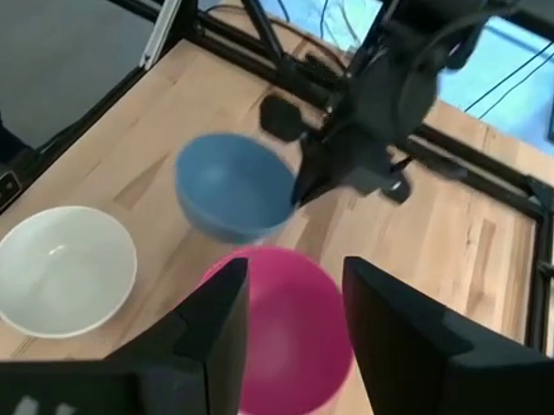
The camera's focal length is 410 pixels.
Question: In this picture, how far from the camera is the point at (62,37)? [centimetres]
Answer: 188.0 centimetres

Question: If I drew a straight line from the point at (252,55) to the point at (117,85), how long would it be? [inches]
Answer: 10.2 inches

